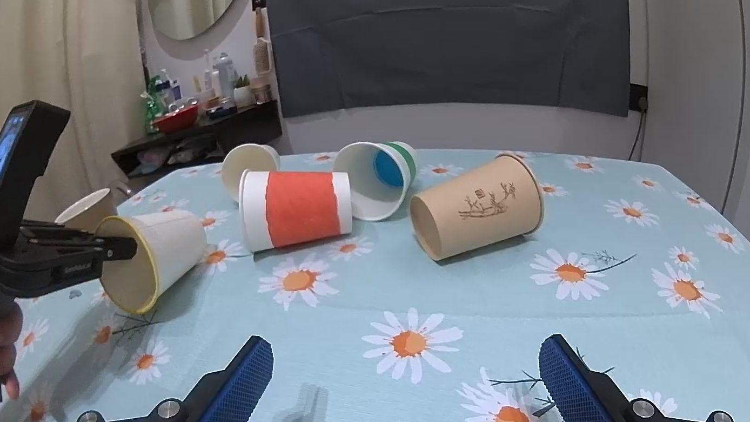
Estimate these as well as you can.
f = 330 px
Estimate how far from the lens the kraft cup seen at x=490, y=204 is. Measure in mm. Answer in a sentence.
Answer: In this image, the depth of the kraft cup seen at x=490, y=204 is roughly 227 mm.
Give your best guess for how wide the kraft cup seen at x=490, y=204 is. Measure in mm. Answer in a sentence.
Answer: Edge to edge, the kraft cup seen at x=490, y=204 spans 55 mm.
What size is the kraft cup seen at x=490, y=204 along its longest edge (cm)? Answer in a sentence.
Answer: The span of the kraft cup seen at x=490, y=204 along its longest direction is 10.1 cm.
